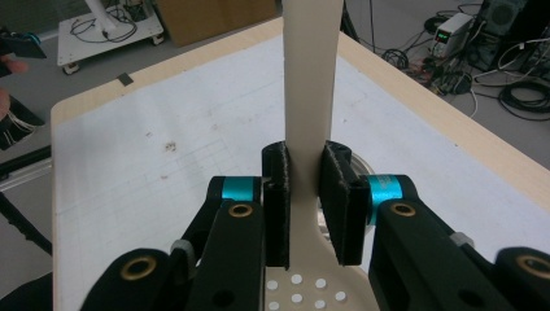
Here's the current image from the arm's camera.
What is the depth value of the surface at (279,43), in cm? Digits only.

57

